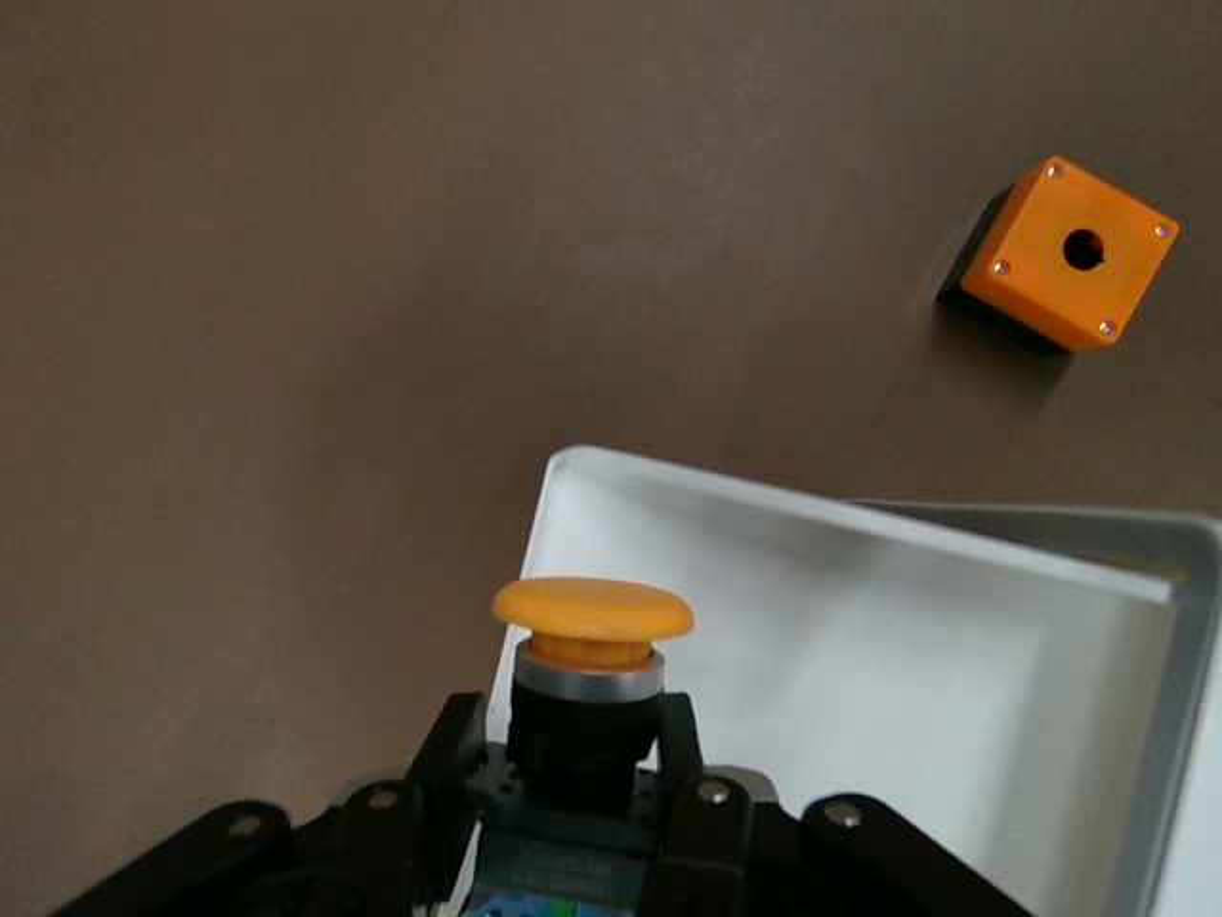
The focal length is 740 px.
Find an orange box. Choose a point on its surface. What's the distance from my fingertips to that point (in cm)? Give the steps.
Where the fingertips would meet: pixel (567, 730), depth: about 16.4 cm
Orange box: pixel (1072, 253), depth: about 38.3 cm
Forward = object depth - fingertip depth = 38.3 - 16.4 = 21.9 cm
Right of the fingertips: about 25.0 cm
Down from the fingertips: about -16.9 cm
Straight-line distance = sqrt(forward^2 + right^2 + down^2) = sqrt(21.9^2 + 25.0^2 + (-16.9)^2) = 37.3 cm
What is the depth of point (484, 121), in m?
0.440
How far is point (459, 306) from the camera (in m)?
0.441
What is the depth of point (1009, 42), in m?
0.439
